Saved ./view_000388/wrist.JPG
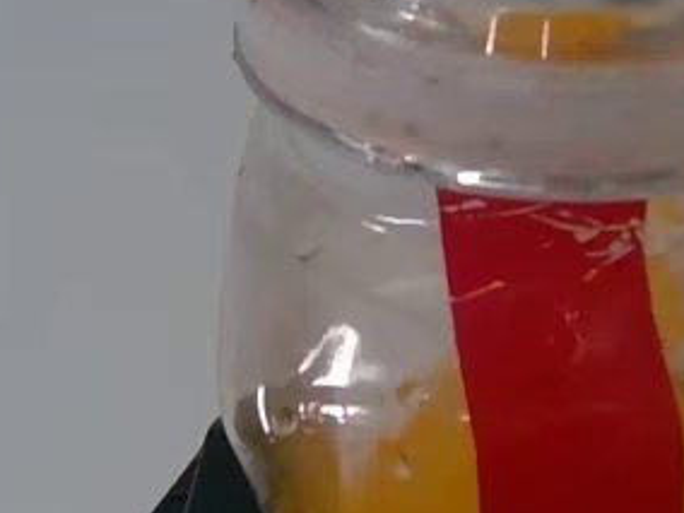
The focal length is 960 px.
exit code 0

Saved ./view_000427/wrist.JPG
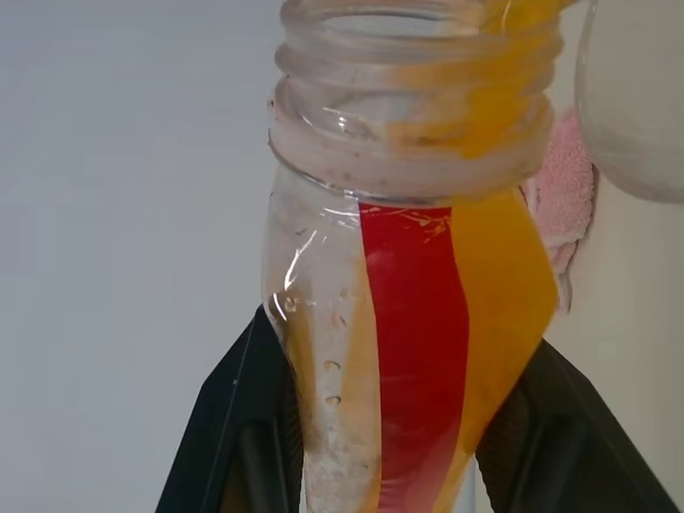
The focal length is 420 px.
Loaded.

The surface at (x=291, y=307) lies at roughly 7 centimeters from the camera.
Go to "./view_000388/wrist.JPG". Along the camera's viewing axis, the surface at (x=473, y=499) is 6 centimeters out.
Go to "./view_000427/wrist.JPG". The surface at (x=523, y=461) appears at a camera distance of 7 centimeters.
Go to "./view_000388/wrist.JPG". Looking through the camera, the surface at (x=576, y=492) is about 6 centimeters away.
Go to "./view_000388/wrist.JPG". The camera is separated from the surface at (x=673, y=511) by 6 centimeters.
